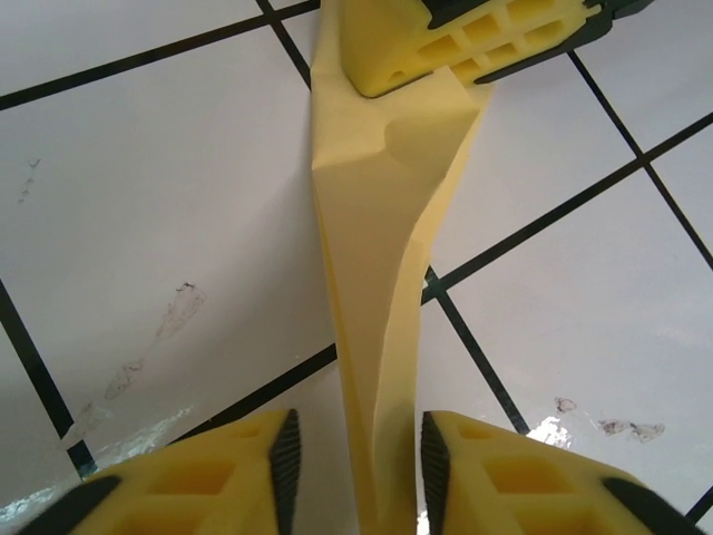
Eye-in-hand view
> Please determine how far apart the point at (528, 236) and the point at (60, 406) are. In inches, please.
Around 5.5 inches, point to point.
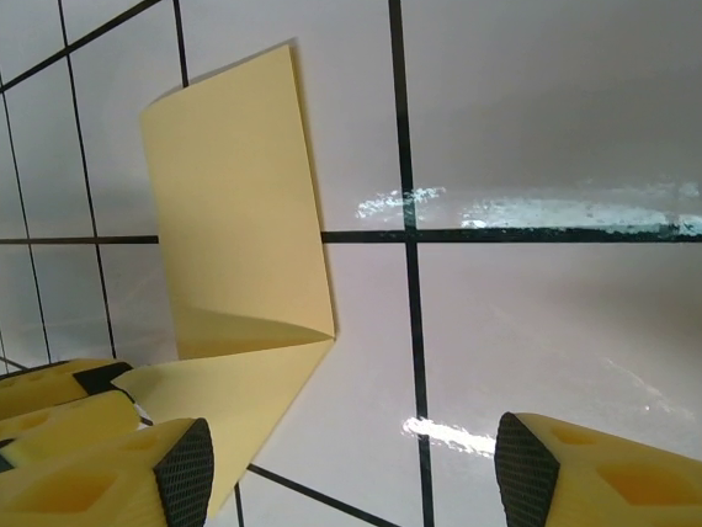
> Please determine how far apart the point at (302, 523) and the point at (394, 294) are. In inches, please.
Around 4.4 inches, point to point.
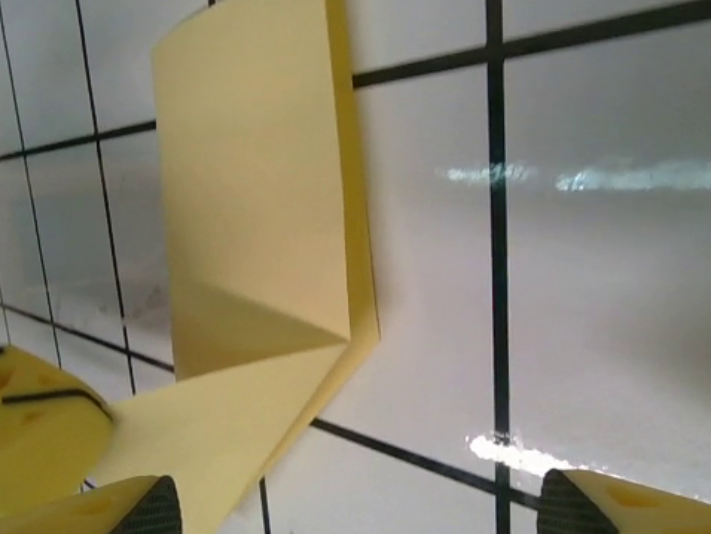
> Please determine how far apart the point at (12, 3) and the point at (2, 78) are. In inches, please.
Around 1.9 inches, point to point.
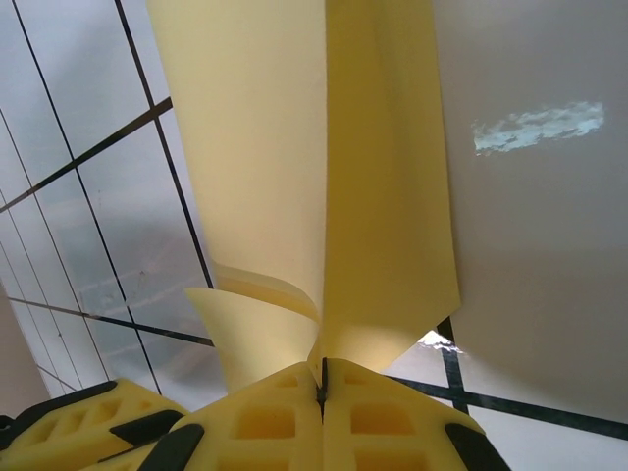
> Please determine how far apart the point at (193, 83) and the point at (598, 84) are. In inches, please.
Around 4.3 inches, point to point.
